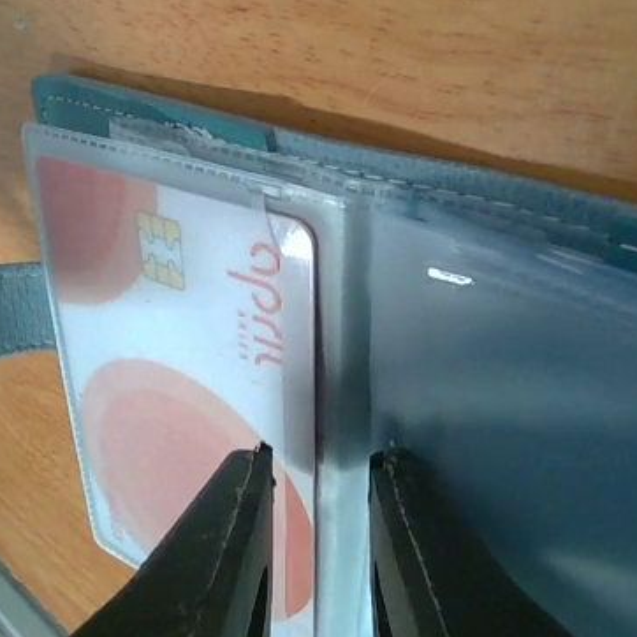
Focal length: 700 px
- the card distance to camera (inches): 4.0
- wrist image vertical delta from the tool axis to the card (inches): 0.8 up
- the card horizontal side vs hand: left
